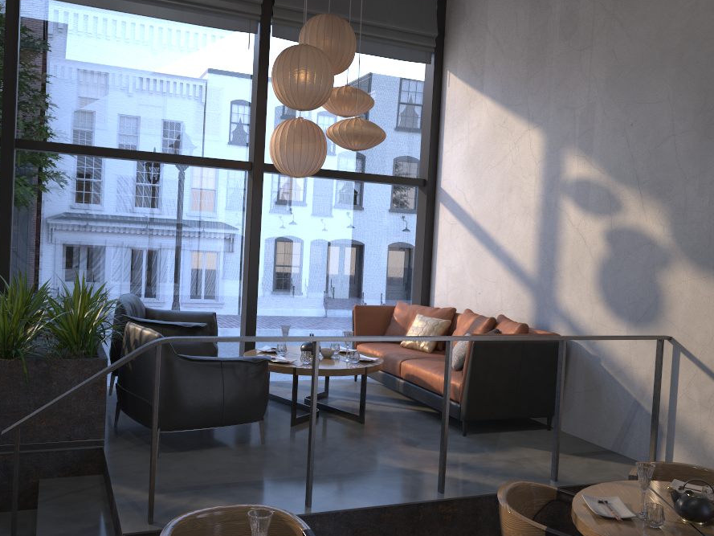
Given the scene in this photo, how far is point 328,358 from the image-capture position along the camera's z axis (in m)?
5.57

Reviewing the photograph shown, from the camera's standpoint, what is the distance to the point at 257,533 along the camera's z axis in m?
2.27

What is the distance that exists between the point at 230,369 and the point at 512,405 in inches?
82.1

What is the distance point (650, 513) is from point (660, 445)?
1726 mm

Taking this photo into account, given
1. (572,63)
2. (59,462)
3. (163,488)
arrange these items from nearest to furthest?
1. (163,488)
2. (59,462)
3. (572,63)

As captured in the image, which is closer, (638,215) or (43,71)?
(638,215)

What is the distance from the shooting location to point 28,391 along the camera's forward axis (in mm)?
4238

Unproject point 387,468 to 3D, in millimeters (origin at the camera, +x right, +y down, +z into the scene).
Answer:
(182, 1197, 4237)

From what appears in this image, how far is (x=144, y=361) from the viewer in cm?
432

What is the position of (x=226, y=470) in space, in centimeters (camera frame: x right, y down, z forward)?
(-74, 115, 406)

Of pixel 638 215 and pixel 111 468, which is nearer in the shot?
pixel 111 468

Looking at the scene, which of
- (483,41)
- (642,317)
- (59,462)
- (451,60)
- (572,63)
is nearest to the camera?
(59,462)

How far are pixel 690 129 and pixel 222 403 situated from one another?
10.9 feet

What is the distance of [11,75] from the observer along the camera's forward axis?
226 inches

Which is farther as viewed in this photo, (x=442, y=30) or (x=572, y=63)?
(x=442, y=30)

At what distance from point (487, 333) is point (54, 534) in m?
2.98

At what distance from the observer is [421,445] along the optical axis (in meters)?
4.78

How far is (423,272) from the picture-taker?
730 cm

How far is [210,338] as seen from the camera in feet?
10.9

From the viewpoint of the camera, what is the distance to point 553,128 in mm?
5593

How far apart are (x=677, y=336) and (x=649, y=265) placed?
50 cm

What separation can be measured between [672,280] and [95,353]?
12.3 feet

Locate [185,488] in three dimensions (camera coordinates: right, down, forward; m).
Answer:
(-0.90, 1.15, 3.74)
